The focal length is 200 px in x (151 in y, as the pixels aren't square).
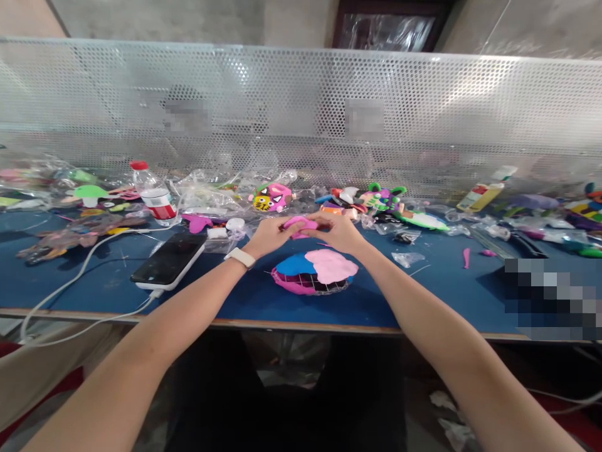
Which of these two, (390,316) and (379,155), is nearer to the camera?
(390,316)

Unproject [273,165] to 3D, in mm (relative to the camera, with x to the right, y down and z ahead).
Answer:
(-131, -371, 920)

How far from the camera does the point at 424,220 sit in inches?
24.89

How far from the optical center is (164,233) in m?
0.505

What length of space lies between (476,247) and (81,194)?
120.3 centimetres

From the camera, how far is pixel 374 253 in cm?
38.3

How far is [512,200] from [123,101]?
1.623 m

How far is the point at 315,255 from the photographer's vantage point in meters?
0.397

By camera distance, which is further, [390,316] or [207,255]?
[207,255]

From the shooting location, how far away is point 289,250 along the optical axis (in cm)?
48.2

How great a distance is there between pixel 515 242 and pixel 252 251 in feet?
2.452

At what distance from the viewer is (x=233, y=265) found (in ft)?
1.168

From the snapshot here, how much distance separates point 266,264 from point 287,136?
109.7cm

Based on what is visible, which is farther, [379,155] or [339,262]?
[379,155]

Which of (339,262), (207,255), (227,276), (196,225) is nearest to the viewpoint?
(227,276)

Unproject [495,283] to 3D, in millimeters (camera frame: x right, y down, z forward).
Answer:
(456, 179, 498)

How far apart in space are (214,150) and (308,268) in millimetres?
1085

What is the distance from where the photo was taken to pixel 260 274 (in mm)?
404

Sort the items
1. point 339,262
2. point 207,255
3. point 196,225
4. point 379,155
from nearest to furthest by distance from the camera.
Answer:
point 339,262 < point 207,255 < point 196,225 < point 379,155

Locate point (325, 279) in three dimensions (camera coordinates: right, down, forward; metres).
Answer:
(0.043, 0.129, 0.365)

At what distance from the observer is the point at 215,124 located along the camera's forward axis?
1187 millimetres

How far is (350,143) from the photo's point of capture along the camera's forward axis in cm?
111.2

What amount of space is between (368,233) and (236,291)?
412 mm
